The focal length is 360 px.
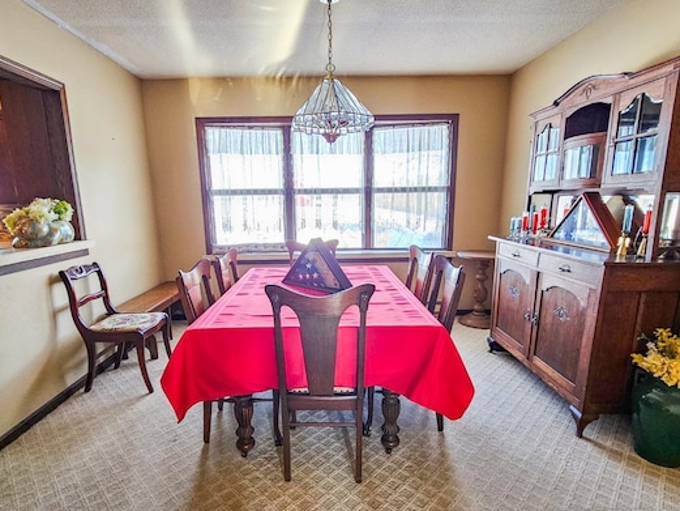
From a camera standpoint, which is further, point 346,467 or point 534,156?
point 534,156

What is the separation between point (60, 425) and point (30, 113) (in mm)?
2162

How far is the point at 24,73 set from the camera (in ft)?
7.41

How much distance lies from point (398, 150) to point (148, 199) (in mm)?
2791

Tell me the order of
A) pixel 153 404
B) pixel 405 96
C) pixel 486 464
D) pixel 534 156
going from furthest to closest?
pixel 405 96, pixel 534 156, pixel 153 404, pixel 486 464

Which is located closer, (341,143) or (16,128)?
(16,128)

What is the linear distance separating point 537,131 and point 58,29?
3664 millimetres

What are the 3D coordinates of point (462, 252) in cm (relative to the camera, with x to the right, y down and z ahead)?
(131, -1, 399)

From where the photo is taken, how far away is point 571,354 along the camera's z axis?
2.23 meters

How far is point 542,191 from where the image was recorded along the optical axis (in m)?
3.02

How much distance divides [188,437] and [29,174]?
2266 mm

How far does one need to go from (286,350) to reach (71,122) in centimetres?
249

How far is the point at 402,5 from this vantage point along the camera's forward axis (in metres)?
2.54

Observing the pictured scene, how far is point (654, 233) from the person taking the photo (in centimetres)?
201

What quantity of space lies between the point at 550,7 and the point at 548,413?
8.79 ft

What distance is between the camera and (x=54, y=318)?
2.39m

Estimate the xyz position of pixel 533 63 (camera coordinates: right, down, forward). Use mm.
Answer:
(1794, -1777, 3612)

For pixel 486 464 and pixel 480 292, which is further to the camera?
pixel 480 292

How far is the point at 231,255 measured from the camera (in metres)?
2.86

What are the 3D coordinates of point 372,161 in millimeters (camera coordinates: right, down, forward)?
(353, -1032, 4159)

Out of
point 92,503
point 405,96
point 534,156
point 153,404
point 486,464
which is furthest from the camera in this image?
point 405,96

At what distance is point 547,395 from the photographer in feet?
8.39

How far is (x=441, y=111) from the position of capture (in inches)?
160
